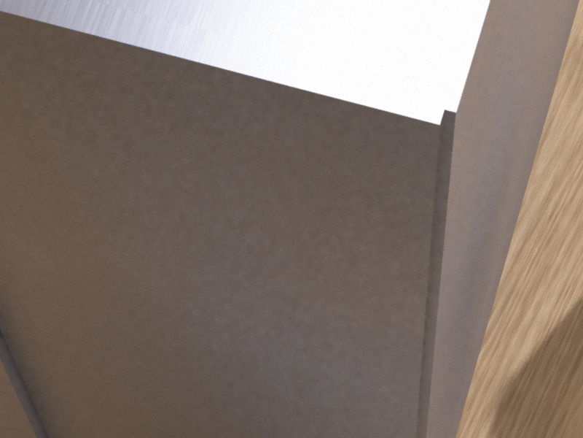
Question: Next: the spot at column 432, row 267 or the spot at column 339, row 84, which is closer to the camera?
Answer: The spot at column 339, row 84

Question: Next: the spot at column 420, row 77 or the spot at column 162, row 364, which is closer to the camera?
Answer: The spot at column 420, row 77

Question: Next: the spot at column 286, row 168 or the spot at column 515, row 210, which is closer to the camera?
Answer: The spot at column 286, row 168

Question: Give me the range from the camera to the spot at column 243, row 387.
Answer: 915 millimetres

